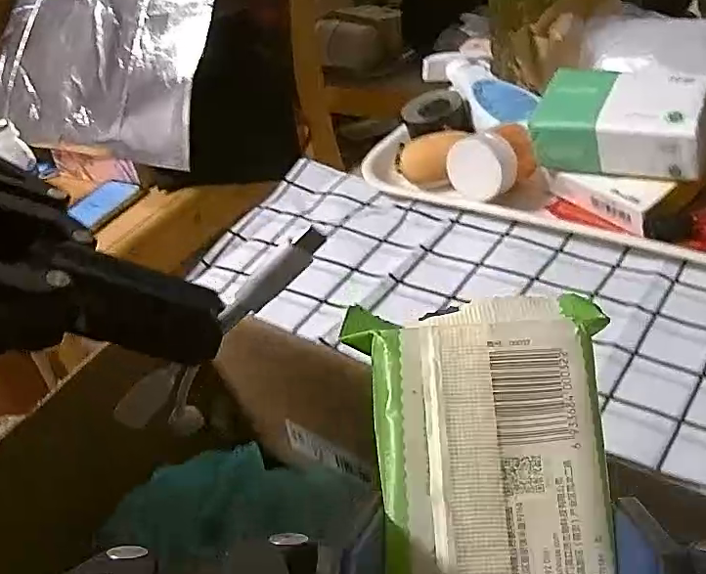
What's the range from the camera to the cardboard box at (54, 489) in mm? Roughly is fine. 287 millimeters
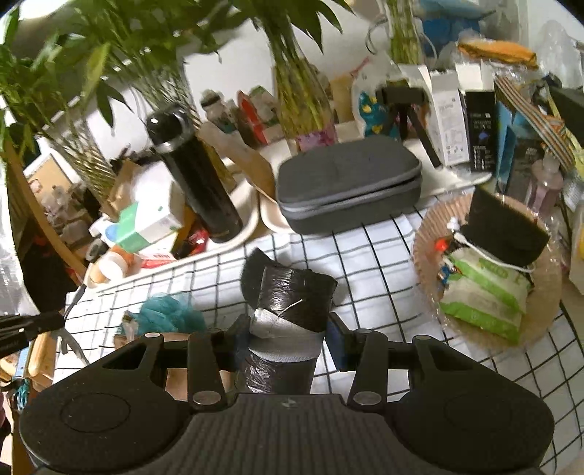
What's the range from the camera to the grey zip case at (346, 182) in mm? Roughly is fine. 346 millimeters
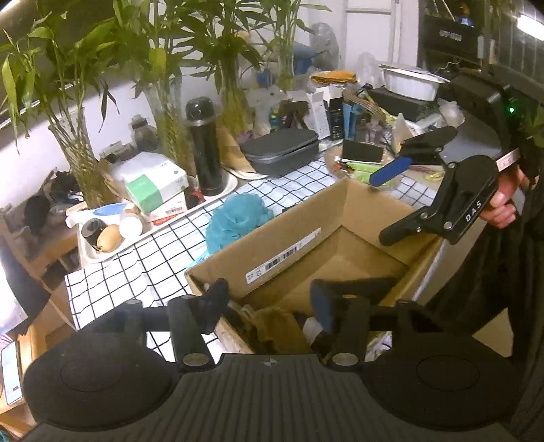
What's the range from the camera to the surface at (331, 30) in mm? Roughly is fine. 1141 millimeters
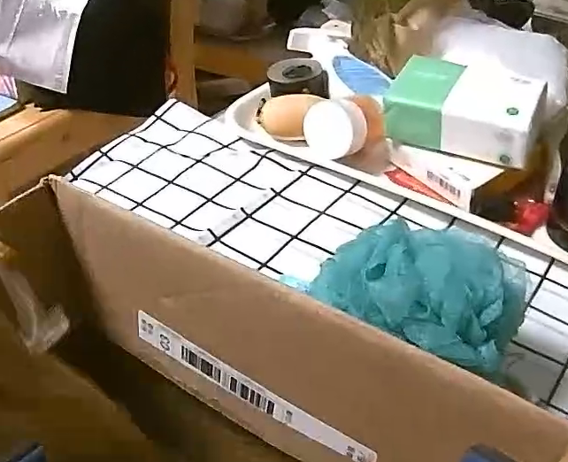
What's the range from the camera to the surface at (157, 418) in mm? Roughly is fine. 363 millimeters
